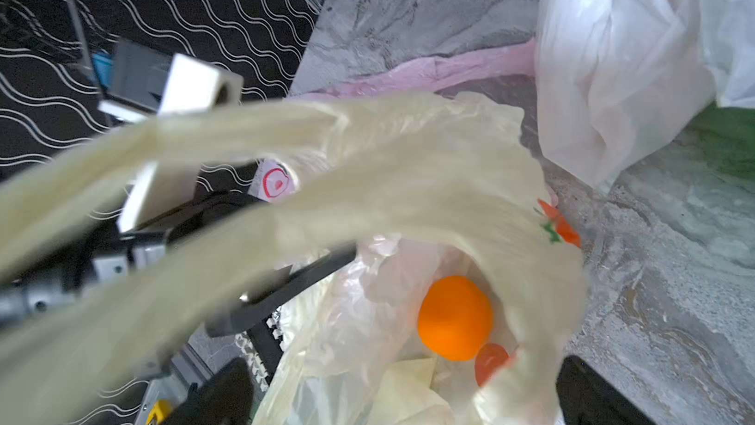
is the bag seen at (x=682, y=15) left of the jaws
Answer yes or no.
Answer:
No
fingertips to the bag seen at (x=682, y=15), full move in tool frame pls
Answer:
0.179 m right, 0.098 m up and 0.173 m forward
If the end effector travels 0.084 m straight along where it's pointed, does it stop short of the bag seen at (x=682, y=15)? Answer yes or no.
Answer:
Yes
